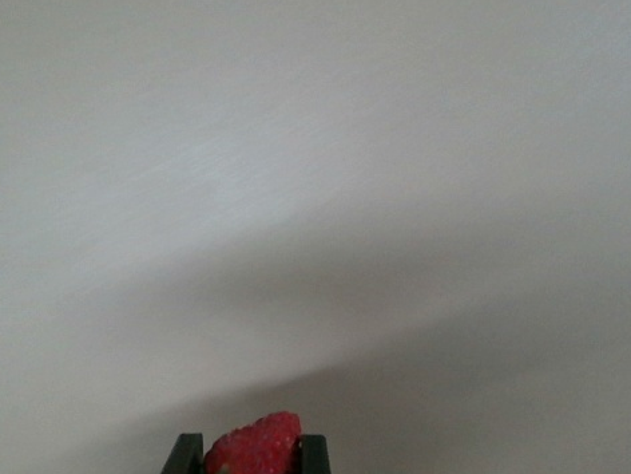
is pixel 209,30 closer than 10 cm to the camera No
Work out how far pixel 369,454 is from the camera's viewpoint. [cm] Somewhere near 21.9 cm.
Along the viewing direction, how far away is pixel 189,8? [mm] Somewhere near 210 mm.
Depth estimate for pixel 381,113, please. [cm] That's 21.6 cm.
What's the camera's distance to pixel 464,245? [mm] Close to 220 mm.
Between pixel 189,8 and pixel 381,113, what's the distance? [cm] Roughly 8.8 cm in a straight line.
